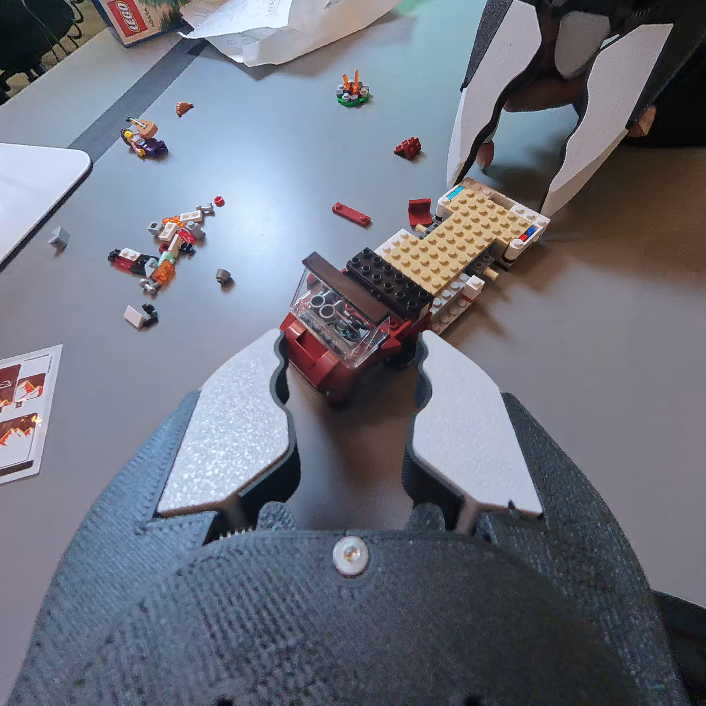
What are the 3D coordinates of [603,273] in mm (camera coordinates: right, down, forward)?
(160, -51, 189)

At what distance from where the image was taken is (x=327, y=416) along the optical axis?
165 mm

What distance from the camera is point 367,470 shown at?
15.2 centimetres

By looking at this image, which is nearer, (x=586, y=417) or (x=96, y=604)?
(x=96, y=604)

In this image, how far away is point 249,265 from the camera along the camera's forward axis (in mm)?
216

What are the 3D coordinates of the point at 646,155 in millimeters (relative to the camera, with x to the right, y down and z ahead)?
(228, -153, 230)

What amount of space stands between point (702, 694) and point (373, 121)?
0.387 m

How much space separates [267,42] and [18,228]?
30.5 cm

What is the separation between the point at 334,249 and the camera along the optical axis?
0.216 metres

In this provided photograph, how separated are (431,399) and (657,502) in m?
0.137

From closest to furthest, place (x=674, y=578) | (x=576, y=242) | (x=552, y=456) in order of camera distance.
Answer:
(x=552, y=456), (x=674, y=578), (x=576, y=242)

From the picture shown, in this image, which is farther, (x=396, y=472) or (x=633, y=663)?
(x=396, y=472)

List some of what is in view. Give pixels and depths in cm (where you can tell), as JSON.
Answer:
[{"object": "sticker sheet", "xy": [22, 412], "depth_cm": 18.0}, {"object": "dark red cab", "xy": [324, 355], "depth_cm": 13.3}, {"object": "half-built brick truck", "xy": [412, 275]}]

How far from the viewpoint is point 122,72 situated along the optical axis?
0.362 m

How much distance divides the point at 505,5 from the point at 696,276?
0.638 ft

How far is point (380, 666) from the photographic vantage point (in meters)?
0.039

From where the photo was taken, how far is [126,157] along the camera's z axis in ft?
0.936

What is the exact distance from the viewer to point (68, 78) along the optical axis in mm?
366
